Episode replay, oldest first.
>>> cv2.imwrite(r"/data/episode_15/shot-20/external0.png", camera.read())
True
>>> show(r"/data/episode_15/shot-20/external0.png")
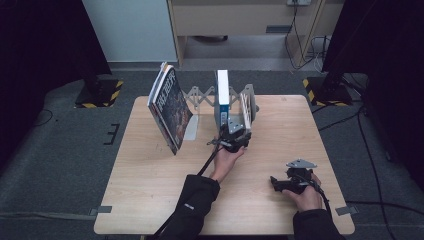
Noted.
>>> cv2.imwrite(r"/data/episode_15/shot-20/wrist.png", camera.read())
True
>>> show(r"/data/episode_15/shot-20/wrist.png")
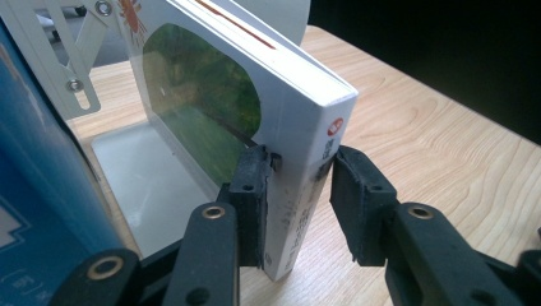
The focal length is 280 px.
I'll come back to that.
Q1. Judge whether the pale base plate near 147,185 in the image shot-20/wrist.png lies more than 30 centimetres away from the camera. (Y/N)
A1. N.

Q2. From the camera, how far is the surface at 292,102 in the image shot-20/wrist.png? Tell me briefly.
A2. It's 7.7 centimetres away.

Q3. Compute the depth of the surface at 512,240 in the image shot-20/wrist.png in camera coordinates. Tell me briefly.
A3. About 20.6 centimetres from the camera.

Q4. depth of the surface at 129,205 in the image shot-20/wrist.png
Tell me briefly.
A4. 18.6 centimetres.

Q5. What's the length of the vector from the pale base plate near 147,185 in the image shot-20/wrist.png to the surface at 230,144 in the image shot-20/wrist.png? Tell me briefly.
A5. My estimate is 10.4 centimetres.

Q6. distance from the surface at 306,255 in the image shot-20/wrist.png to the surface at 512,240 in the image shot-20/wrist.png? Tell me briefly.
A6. That's roughly 16.1 centimetres.

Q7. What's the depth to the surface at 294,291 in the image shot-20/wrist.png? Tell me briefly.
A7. 16.2 centimetres, roughly.

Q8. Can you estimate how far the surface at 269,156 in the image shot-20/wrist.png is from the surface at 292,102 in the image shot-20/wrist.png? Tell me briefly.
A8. It's about 2.5 centimetres.

